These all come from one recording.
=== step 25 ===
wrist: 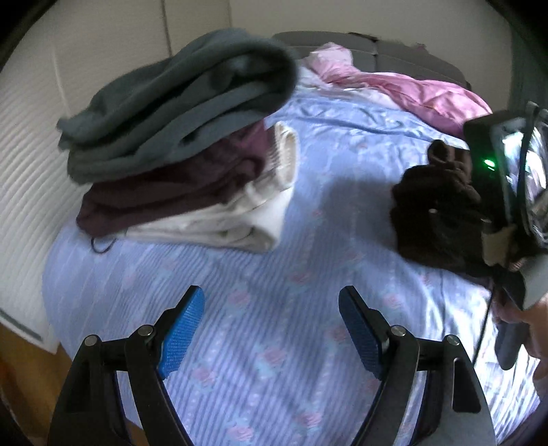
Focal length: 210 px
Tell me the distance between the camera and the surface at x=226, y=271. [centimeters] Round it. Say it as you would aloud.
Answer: Twenty-two centimetres
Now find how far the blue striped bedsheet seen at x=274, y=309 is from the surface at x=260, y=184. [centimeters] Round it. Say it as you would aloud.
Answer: Thirteen centimetres
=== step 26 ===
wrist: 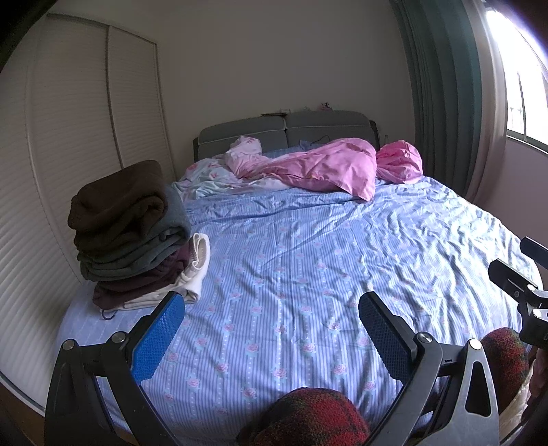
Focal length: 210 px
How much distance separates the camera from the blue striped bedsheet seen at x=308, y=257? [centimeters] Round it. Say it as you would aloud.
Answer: Fifty-three centimetres
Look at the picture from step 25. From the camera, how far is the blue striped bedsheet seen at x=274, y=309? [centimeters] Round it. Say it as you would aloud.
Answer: Nineteen centimetres
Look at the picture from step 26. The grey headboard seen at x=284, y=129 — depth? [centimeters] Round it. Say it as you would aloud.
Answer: One hundred eighty-six centimetres
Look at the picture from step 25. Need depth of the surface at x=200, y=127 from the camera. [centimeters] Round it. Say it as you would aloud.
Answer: Sixteen centimetres
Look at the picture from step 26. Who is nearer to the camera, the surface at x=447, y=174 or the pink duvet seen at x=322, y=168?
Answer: The pink duvet seen at x=322, y=168
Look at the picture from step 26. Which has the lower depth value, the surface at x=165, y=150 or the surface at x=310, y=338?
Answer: The surface at x=310, y=338
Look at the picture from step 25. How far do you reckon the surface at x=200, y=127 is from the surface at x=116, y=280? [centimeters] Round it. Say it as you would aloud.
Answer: Twenty-three centimetres
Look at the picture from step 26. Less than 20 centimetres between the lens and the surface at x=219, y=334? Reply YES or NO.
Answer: NO
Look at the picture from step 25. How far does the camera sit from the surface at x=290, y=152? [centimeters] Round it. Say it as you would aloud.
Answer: Twenty-nine centimetres
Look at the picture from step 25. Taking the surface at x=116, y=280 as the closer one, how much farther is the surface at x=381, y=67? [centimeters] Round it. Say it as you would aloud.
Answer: Eighty-five centimetres
